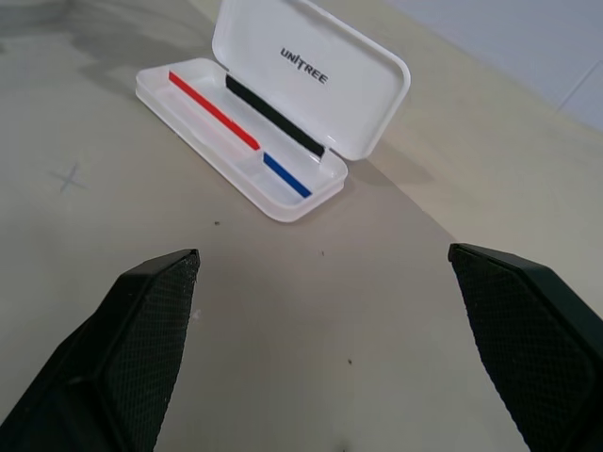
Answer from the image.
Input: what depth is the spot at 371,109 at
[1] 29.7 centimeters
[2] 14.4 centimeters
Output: [1]
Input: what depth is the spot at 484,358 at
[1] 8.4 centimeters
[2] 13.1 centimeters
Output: [1]
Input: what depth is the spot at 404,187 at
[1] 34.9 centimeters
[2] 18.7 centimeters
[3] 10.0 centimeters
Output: [1]
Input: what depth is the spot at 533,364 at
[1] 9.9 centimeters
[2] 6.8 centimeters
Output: [2]
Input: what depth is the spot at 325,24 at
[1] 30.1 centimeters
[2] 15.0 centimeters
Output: [1]
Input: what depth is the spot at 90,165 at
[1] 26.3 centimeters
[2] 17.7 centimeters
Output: [1]
